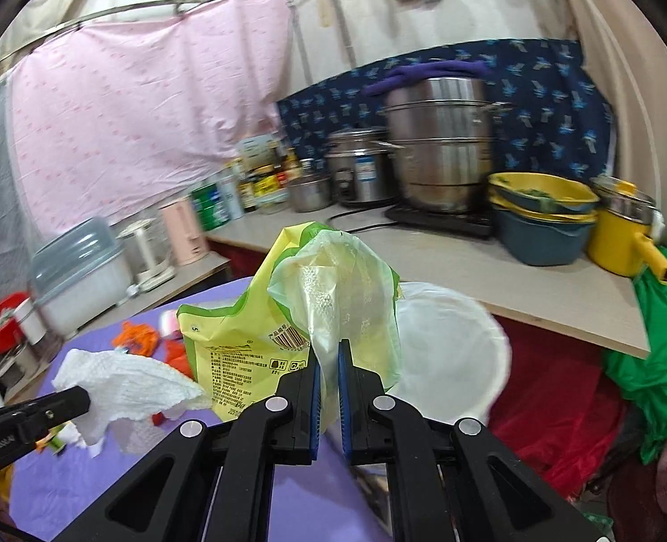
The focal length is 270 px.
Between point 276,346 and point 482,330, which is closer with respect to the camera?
point 276,346

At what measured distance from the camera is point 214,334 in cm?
15.4

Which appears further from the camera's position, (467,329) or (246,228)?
(246,228)

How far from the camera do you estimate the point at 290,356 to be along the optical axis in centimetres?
14.6

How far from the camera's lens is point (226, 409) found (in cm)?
16.1

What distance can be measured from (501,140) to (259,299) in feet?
3.058

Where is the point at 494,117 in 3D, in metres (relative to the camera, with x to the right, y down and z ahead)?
(0.353, -0.342, 0.463)

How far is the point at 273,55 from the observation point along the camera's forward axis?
1.047 metres

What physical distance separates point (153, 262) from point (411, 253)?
0.804 metres

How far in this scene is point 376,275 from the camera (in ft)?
0.425

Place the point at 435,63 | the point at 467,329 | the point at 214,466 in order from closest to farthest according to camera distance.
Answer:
the point at 214,466, the point at 467,329, the point at 435,63

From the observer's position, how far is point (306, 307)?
11.1 cm

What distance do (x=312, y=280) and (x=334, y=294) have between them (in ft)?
0.037

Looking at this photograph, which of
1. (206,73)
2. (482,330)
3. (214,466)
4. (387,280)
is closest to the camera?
(214,466)

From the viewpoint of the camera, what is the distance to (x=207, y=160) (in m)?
1.102

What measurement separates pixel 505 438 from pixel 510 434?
21mm

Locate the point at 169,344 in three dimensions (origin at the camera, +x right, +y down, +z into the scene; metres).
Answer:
(-0.257, 0.112, 0.367)

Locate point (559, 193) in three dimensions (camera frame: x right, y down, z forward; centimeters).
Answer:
(50.2, -17.9, 44.4)

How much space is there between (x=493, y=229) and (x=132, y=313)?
98.0 cm

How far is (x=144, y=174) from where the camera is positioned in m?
0.874

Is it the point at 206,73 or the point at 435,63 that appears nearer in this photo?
the point at 435,63

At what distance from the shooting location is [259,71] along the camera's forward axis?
105.8cm

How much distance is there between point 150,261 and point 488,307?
0.947 metres
